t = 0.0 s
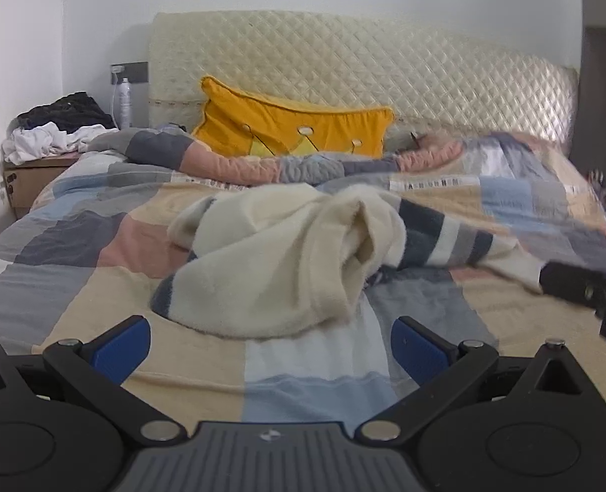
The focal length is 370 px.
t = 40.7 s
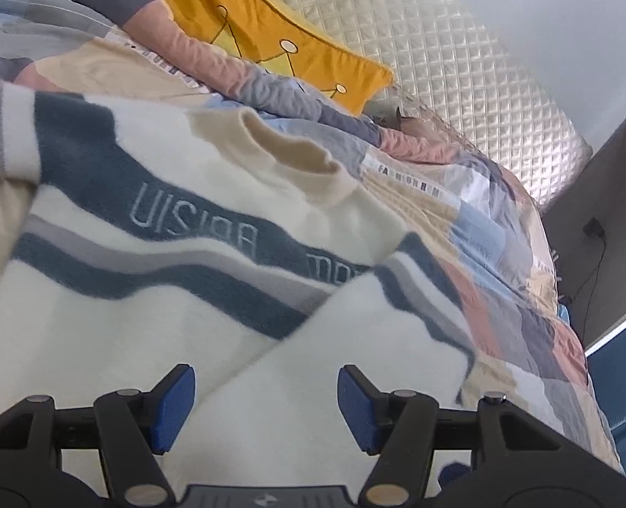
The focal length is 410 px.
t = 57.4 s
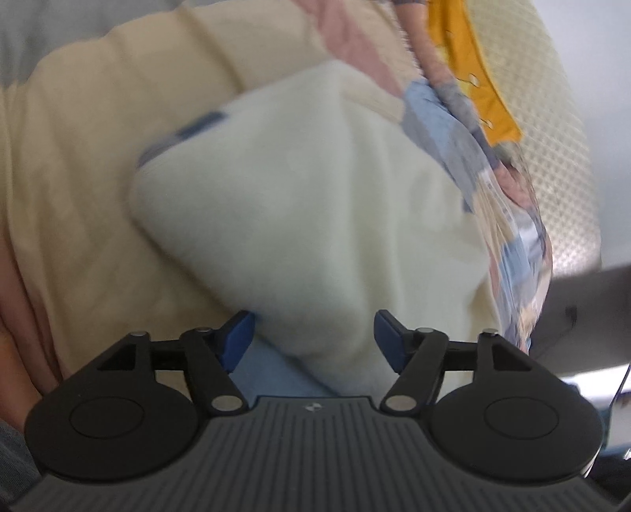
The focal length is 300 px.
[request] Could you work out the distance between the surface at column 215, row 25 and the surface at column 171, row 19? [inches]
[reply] I get 1.8 in.
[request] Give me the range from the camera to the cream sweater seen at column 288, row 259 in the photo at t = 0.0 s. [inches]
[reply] I'd say 18.3 in.
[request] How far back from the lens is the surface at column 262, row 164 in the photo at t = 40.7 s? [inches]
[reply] About 20.2 in from the camera.
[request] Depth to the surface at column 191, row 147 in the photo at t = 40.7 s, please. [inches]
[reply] I'd estimate 17.5 in.
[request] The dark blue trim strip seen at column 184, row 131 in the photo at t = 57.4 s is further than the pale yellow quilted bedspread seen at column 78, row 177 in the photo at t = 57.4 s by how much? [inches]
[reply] Close to 2.0 in.
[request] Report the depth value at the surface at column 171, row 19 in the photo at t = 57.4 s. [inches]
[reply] The depth is 6.6 in.
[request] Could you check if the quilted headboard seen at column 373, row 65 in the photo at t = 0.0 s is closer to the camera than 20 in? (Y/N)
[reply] N
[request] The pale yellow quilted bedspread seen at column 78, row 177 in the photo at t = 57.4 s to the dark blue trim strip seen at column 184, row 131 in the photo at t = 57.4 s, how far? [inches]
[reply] Just about 3.0 in.
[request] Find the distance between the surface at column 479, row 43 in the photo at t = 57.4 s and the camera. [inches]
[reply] It's roughly 30.8 in from the lens.
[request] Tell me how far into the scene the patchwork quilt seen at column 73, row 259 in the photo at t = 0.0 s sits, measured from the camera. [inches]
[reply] Somewhere near 19.8 in.
